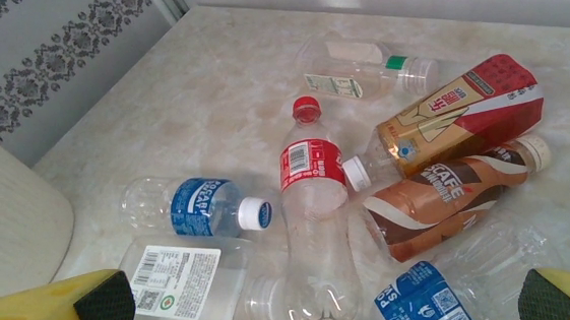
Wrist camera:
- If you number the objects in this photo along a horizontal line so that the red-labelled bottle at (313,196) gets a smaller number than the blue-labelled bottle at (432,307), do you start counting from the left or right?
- Left
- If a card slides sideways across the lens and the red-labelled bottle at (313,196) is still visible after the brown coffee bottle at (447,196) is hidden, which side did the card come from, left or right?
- Right
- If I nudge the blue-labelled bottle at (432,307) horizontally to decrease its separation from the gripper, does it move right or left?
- Left
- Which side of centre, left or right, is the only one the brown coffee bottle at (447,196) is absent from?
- Left
